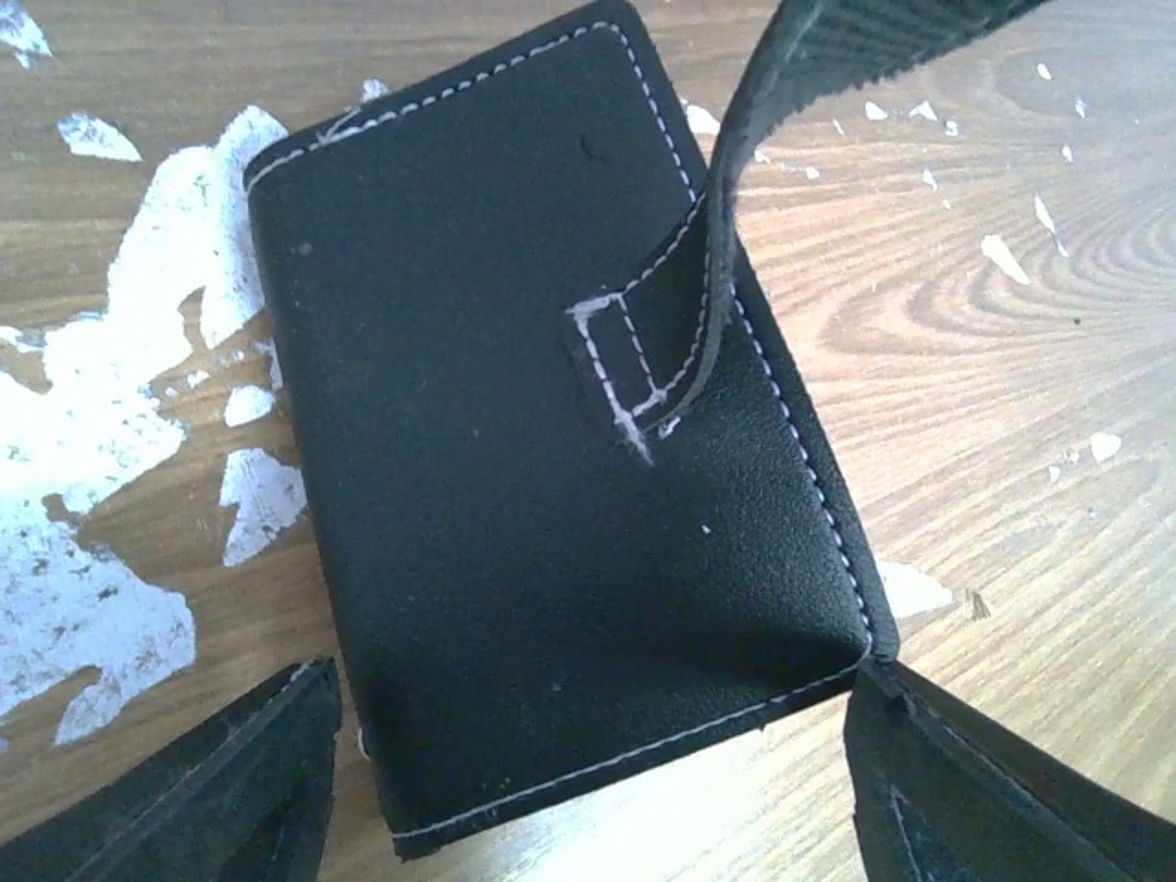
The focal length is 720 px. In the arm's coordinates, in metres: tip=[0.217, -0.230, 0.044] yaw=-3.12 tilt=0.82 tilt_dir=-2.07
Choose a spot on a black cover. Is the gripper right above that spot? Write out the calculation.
Black cover: pixel (581, 596)
Where the gripper would land: (590, 707)
Offset right in the image ≈ -0.002 m
Offset up in the image ≈ 0.014 m
Image right, in the arm's axes = (cos(yaw), sin(yaw)) = (cos(-3.12), sin(-3.12)) = (-1.000, -0.022)
Image up, in the arm's axes = (-sin(yaw), cos(yaw)) = (0.022, -1.000)
Move = offset right × image right + offset up × image up = -0.002 × (-1.000, -0.022) + 0.014 × (0.022, -1.000) = (0.002, -0.014) m
Goal = tip + move = (0.217, -0.230) + (0.002, -0.014) = (0.219, -0.244) m
Distance to move = √(0.002² + (-0.014)²) = 0.014 m
Lined up (within 0.02 m)? 0.014 < 0.02, so yes
